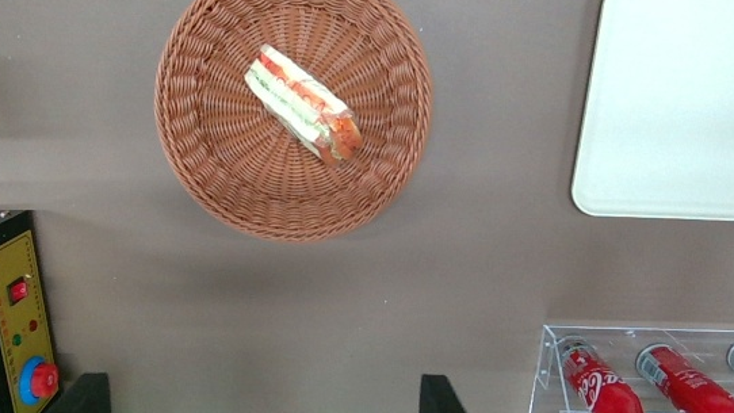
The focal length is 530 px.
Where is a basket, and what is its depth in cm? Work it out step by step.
Location: (210, 153)
Edges: (155, 100), (432, 100)
Size in pixels = 432 - 155 = 277 px
Actual size ~ 29.3 cm
Distance = focal length * actual size / size in pixels = 530 * 29.3 / 277 = 56.1 cm
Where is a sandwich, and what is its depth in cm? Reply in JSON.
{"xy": [302, 103], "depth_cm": 50.1}
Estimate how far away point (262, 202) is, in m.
0.614
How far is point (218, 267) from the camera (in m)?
0.663
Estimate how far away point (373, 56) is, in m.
0.575
